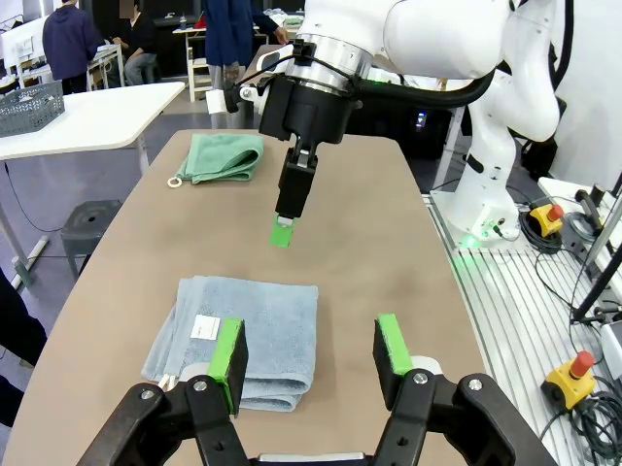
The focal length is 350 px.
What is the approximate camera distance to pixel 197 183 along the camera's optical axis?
0.690 meters

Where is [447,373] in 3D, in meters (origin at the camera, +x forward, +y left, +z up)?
(0.401, -0.176, -0.168)

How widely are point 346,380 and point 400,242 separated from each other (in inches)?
10.93

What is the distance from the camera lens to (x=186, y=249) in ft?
1.789

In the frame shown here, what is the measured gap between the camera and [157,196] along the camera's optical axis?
2.155 ft

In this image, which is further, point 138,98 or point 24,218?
point 24,218

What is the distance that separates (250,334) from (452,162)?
97.53 inches

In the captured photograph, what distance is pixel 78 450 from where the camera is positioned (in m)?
0.284

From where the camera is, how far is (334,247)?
570 mm

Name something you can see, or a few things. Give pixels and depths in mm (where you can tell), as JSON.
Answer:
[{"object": "pale mesh basket", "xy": [31, 106]}, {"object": "white table", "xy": [92, 116], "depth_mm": 1029}]

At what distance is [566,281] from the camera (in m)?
0.730

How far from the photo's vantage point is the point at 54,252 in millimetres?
1734

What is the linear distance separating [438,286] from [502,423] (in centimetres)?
46.3

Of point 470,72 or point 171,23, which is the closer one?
point 470,72

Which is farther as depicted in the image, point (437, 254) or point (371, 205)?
point (371, 205)

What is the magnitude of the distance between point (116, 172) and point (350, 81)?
2603mm

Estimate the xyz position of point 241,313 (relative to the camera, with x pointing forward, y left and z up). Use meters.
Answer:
(0.456, 0.088, -0.097)

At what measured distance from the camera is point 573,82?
2.122 meters
